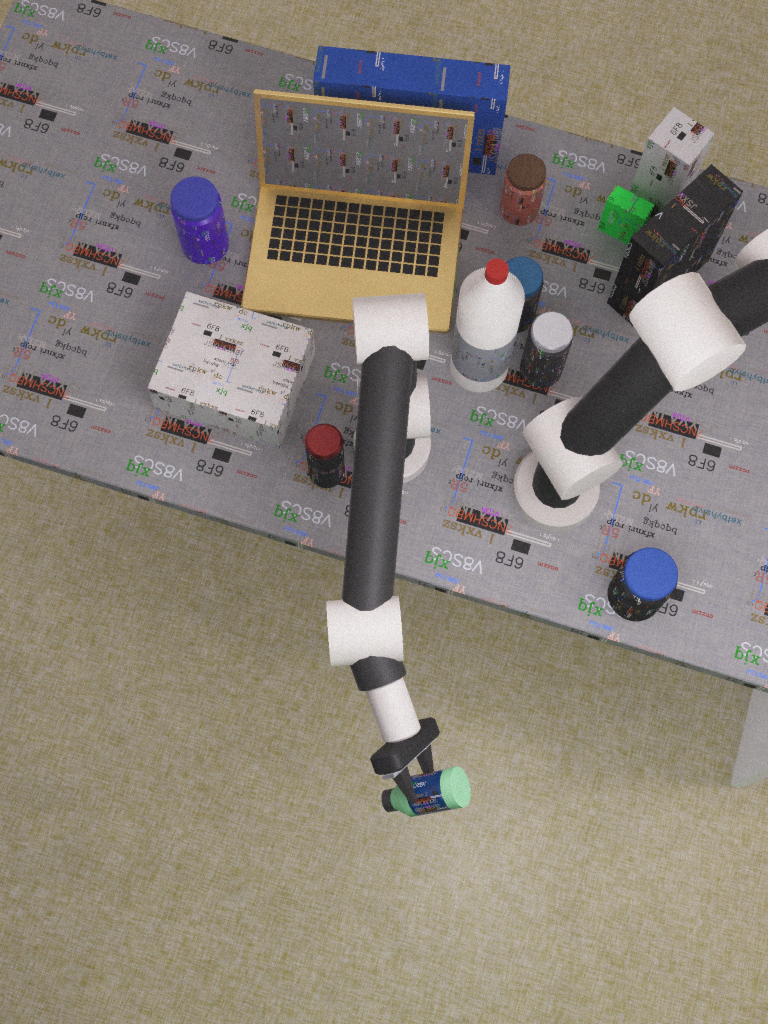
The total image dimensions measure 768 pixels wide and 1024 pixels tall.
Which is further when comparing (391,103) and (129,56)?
(129,56)

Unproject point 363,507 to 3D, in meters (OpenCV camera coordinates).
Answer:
(-0.026, -0.006, 1.738)

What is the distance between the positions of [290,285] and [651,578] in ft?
2.330

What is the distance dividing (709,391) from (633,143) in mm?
1205

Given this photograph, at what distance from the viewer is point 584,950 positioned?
2.543 meters

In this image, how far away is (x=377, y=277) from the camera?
2081 mm

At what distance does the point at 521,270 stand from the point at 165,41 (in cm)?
74.4

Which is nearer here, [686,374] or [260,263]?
[686,374]

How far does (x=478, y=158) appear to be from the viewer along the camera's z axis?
2.109m

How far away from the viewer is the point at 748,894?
2575 mm

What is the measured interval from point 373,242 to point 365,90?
0.233 metres

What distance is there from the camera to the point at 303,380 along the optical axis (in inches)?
79.86

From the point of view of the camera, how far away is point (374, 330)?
5.682 feet

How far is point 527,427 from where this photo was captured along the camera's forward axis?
180.4 cm

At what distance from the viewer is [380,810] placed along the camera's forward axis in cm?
261.6

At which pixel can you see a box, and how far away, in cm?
(671, 159), 195.9 cm

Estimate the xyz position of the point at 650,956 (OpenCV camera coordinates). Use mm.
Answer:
(498, 830, 2541)

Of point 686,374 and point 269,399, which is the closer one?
point 686,374
